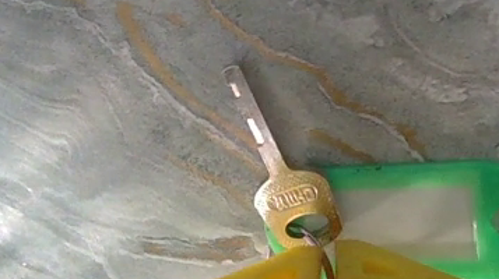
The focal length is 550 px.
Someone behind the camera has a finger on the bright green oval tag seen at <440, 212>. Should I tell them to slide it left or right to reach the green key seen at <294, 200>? left
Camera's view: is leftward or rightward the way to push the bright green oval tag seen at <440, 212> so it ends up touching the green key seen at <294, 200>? leftward
